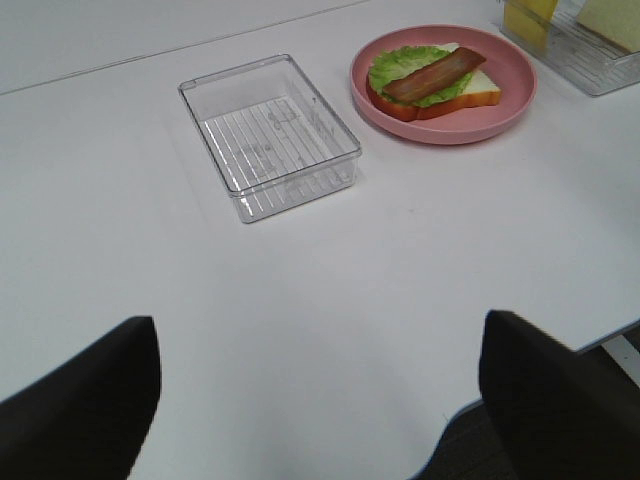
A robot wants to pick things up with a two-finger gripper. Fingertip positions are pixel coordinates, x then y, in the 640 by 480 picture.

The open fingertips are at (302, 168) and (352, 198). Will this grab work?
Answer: Yes

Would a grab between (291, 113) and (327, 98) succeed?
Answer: Yes

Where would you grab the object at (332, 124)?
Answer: [[302, 132], [345, 116]]

